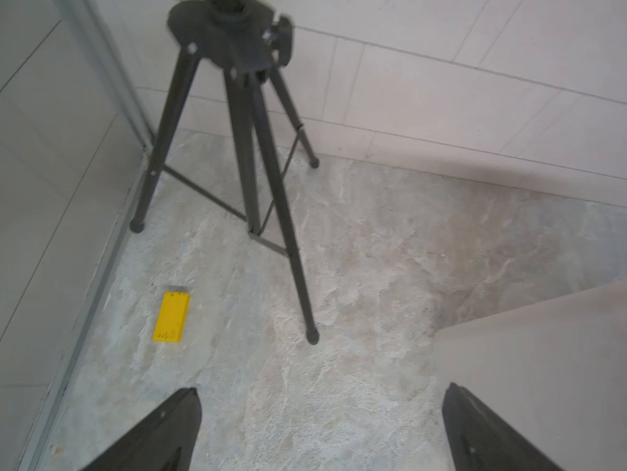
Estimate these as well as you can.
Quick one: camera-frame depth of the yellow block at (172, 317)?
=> Looks like 347 mm.
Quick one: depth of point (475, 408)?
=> Looks like 73 mm.
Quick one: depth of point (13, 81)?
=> Looks like 276 mm.
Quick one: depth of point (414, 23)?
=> Looks like 330 mm.
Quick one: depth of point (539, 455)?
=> Looks like 56 mm.
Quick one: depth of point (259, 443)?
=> Looks like 311 mm.
